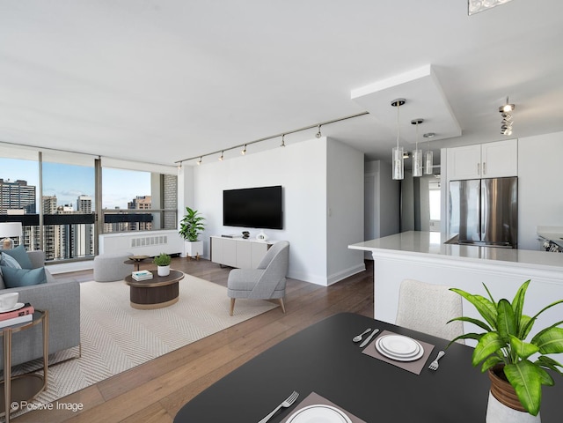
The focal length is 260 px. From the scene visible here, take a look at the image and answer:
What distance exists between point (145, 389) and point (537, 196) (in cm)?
563

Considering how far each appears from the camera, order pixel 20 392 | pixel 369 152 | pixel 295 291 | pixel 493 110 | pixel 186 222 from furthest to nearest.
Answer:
1. pixel 186 222
2. pixel 369 152
3. pixel 295 291
4. pixel 493 110
5. pixel 20 392

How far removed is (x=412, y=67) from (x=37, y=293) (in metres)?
3.56

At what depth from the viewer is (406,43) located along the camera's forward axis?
1.88 m

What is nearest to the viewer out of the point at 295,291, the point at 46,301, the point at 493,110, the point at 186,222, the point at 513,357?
the point at 513,357

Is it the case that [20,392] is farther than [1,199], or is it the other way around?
[1,199]

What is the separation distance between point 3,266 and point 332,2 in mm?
3477

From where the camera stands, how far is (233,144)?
487 cm

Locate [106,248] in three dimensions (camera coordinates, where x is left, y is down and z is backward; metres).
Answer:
(3.98, 0.83, -5.84)

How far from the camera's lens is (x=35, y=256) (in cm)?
381

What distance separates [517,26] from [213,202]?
6.06 m

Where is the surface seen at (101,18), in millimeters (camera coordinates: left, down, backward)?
(1168, -1248, -1671)

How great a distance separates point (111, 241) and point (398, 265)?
613 cm

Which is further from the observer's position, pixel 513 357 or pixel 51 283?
pixel 51 283

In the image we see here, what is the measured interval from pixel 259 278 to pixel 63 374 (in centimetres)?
191

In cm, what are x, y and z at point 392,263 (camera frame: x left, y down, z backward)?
(-107, 49, -247)

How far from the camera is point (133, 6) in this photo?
156cm

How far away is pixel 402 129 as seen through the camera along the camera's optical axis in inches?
129

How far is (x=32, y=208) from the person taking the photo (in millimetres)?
5145

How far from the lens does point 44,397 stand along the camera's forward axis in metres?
1.80

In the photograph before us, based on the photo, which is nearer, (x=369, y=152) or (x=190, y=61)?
(x=190, y=61)

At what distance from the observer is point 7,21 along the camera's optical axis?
170 cm

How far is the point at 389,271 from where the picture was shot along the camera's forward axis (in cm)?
249
